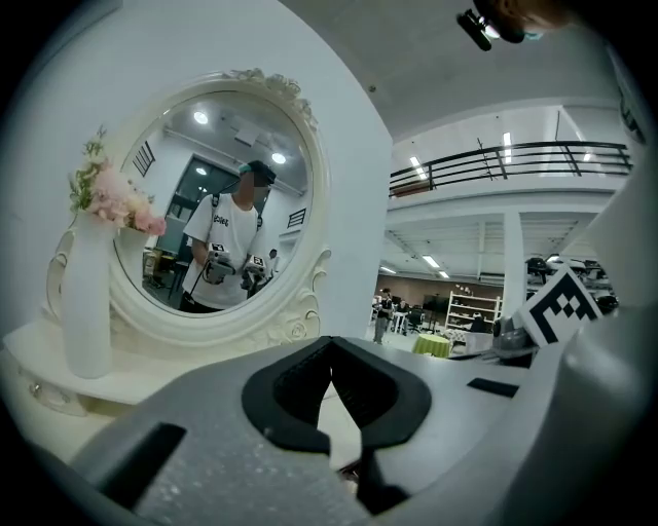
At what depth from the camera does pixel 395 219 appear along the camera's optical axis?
2.738m

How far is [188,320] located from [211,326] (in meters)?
0.047

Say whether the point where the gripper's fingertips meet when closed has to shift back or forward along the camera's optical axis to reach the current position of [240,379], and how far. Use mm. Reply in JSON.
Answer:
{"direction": "back", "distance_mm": 58}

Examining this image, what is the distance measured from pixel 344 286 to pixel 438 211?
2.477 metres

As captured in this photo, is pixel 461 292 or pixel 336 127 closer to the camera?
pixel 336 127

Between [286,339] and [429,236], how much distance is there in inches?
154.84

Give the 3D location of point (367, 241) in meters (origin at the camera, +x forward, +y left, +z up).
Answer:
(0.614, -0.156, 0.078)

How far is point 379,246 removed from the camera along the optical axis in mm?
687

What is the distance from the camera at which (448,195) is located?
1.922 m

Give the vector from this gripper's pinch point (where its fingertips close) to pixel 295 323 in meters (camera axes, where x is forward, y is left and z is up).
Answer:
(0.249, 0.089, -0.098)

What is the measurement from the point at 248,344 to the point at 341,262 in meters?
0.357

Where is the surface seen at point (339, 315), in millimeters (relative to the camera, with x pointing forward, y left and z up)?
(514, -37, -188)

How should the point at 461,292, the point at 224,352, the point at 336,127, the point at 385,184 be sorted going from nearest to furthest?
1. the point at 224,352
2. the point at 336,127
3. the point at 385,184
4. the point at 461,292

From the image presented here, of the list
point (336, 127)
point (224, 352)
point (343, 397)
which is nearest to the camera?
point (343, 397)

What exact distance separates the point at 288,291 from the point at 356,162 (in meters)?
0.542

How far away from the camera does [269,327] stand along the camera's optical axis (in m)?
0.328

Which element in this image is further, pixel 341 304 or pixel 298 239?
pixel 341 304

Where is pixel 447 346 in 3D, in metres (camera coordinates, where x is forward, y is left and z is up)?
(2.050, -2.012, -1.453)

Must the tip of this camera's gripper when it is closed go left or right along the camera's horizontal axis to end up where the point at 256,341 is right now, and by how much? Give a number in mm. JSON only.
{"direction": "left", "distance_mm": 171}

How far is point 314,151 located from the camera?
389 mm

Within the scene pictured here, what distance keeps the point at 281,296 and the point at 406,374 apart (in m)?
0.316

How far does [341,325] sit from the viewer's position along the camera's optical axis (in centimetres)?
52.2

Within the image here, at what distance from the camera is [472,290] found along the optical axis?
434.2cm

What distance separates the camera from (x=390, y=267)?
4.944 meters

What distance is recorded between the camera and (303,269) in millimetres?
373

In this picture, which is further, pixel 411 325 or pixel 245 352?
pixel 411 325

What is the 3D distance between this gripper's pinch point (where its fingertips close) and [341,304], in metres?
0.422
